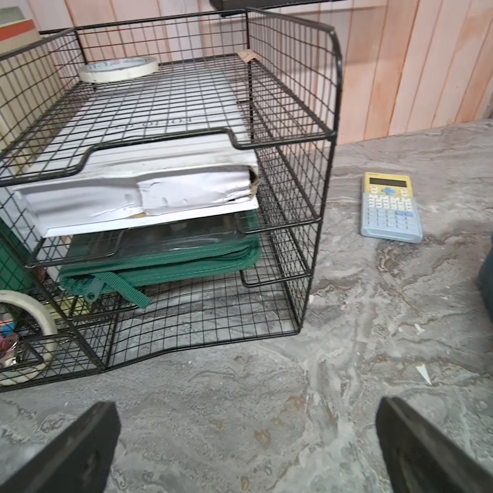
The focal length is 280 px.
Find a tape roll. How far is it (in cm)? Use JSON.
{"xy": [110, 70], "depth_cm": 29.0}
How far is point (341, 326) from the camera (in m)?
0.31
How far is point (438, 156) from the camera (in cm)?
55.4
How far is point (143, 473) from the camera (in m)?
0.23
